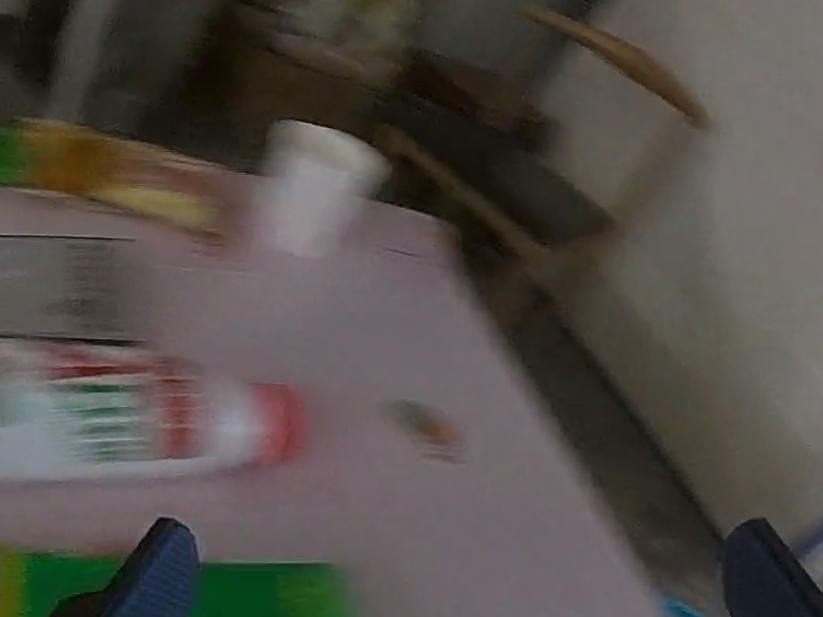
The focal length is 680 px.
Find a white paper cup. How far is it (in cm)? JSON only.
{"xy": [321, 172], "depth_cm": 46.9}
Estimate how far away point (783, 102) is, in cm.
133.5
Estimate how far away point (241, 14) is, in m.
1.615
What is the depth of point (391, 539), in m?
0.350
